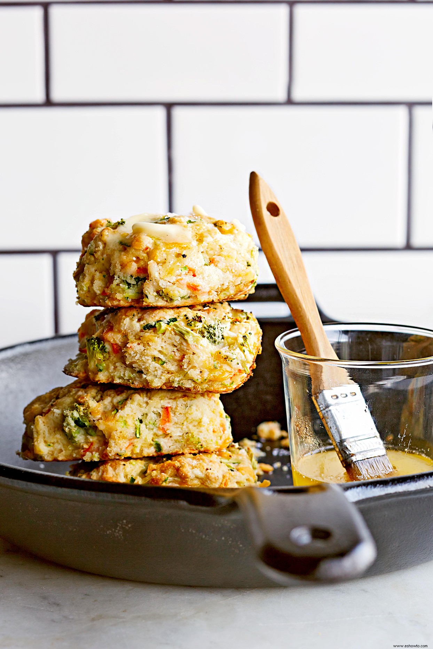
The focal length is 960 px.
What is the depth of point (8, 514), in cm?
45.4
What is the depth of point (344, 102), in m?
0.80
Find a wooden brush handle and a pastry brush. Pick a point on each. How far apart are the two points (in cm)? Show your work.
Wooden brush handle: at (292, 274), depth ≈ 55.0 cm
Pastry brush: at (312, 329), depth ≈ 55.0 cm
Difference across the image ≈ 3.3 cm
Depth difference = 55.0 − 55.0 = 0.0 cm
Distance = √(difference across the image² + depth difference²) = √(3.3² + 0.0²) = 3.3 cm
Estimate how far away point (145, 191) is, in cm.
79.1
